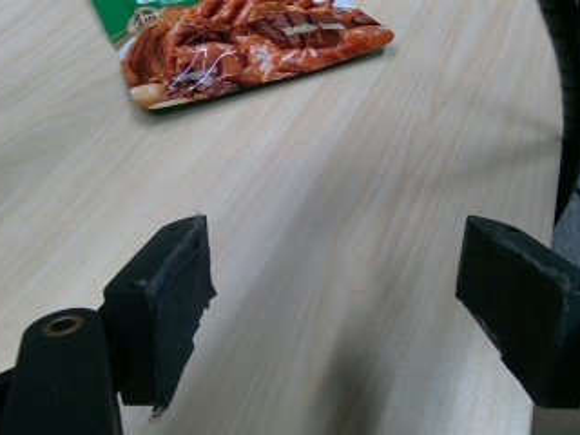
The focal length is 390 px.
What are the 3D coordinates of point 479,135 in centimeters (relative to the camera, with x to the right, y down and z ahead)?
(10.0, -4.3, 20.3)

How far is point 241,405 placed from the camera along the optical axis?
0.426 ft

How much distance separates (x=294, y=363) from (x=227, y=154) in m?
0.106

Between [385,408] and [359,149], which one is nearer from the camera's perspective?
[385,408]

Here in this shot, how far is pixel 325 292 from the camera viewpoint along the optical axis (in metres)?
0.153

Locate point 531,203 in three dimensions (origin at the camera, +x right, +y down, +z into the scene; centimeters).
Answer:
(11.1, -0.6, 17.7)

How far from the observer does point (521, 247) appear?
82mm

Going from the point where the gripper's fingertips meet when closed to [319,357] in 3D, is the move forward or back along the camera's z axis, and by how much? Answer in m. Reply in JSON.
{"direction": "forward", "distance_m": 0.025}

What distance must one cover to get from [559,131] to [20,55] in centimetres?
32.0

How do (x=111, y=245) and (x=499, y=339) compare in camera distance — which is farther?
(x=111, y=245)

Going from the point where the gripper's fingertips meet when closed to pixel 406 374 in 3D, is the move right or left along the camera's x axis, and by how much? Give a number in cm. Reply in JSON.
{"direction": "right", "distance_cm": 2.8}

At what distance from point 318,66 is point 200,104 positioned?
7.2 cm

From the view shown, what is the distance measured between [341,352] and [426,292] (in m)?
0.042

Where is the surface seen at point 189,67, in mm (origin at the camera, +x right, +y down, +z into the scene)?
(-57, -85, 224)

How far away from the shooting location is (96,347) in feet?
0.196

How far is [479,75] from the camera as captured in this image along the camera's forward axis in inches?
9.19

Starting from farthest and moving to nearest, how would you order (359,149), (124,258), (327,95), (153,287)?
(327,95)
(359,149)
(124,258)
(153,287)

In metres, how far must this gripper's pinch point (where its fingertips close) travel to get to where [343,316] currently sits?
0.046

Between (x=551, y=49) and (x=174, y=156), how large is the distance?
245 millimetres

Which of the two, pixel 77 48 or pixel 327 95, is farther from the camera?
pixel 77 48

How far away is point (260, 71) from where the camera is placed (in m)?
0.226

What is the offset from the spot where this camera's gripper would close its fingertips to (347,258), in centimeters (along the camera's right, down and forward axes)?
(1.1, 0.9, 4.8)

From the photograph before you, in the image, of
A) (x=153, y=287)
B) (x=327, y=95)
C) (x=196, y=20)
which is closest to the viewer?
(x=153, y=287)

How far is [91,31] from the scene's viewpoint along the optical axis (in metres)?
0.264

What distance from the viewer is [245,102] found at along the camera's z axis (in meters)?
0.219

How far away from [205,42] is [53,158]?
0.107 metres

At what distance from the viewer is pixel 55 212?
177mm
